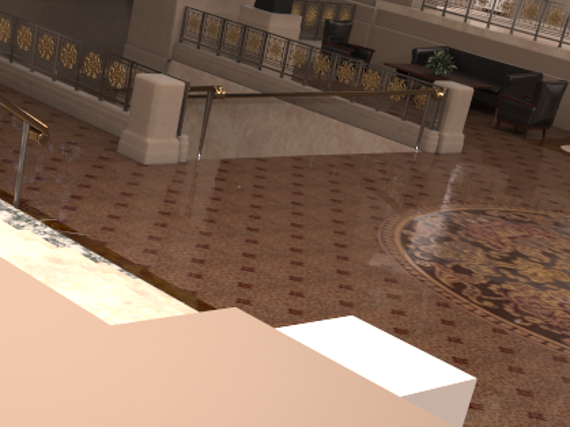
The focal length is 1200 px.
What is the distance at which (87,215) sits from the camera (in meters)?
10.0

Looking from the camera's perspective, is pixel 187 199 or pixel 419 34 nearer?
pixel 187 199

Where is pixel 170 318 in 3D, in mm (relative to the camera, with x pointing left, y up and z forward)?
(512, -469, 5385)

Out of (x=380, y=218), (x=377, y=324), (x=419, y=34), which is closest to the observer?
(x=377, y=324)

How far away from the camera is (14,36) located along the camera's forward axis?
47.3 ft

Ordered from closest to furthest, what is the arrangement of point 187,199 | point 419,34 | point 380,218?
point 187,199
point 380,218
point 419,34

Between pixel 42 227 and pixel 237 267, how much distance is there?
2.30 m

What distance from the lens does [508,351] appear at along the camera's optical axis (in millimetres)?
8915

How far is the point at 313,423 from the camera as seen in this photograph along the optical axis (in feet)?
15.2

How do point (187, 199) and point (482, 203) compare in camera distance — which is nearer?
point (187, 199)

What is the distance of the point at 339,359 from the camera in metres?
5.77

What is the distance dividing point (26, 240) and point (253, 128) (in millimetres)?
11614

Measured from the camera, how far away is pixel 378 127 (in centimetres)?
1606

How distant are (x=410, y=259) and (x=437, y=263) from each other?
249 millimetres

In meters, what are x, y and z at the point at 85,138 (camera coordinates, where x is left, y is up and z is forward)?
(2.10, 0.79, 12.69)

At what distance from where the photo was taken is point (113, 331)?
5.10m

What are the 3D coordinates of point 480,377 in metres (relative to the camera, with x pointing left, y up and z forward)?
(-1.33, -1.12, 8.29)

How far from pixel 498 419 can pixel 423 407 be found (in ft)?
6.95

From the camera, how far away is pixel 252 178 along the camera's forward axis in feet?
40.8

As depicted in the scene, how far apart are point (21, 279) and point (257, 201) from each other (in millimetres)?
6201

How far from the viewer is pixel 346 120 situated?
16422mm

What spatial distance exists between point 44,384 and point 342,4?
17.9m

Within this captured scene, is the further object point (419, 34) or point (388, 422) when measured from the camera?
point (419, 34)
